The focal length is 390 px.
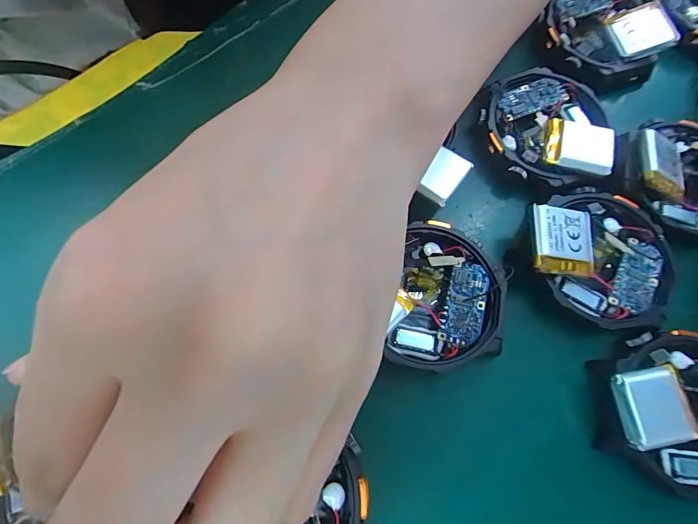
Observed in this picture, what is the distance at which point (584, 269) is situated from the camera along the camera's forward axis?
0.127 metres

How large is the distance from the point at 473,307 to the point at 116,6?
0.245 meters

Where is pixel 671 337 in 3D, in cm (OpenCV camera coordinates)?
(10.4, 2.4, 12.5)

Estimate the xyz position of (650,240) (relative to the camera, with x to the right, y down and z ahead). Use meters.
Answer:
(0.106, -0.007, 0.135)

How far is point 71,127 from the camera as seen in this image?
0.146 meters

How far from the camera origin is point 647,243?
0.443 feet

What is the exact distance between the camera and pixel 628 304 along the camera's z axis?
128 millimetres

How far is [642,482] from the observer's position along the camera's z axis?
0.115m

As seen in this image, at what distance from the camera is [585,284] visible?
130 mm

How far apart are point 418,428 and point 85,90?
0.198 metres

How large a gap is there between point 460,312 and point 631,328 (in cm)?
5.6

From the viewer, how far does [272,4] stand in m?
0.172

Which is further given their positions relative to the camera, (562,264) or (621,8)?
(621,8)

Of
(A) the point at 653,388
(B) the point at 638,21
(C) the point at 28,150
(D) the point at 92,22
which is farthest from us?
(D) the point at 92,22

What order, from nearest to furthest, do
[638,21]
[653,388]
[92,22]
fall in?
[653,388]
[638,21]
[92,22]

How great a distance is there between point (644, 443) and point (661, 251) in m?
0.067

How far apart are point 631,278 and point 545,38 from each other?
0.366 ft

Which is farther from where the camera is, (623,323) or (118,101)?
(118,101)

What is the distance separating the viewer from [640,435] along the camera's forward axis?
0.109 m

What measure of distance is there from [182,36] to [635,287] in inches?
7.82

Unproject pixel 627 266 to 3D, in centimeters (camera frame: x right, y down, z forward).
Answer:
(9.9, 0.2, 13.7)

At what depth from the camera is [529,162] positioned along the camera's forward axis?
142 mm
